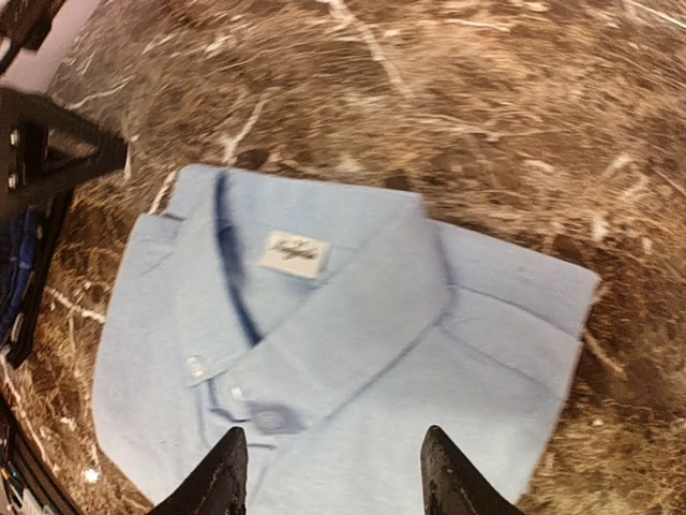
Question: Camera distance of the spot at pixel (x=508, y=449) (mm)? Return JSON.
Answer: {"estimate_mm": 142}

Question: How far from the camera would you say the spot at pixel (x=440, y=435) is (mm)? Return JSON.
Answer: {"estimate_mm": 84}

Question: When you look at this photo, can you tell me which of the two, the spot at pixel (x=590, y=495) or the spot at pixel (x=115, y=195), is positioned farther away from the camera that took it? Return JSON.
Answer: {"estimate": "spot at pixel (x=115, y=195)"}

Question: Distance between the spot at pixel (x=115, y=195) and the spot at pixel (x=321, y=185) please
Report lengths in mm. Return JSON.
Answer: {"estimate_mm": 211}

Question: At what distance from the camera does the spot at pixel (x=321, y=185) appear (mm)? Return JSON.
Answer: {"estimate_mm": 191}

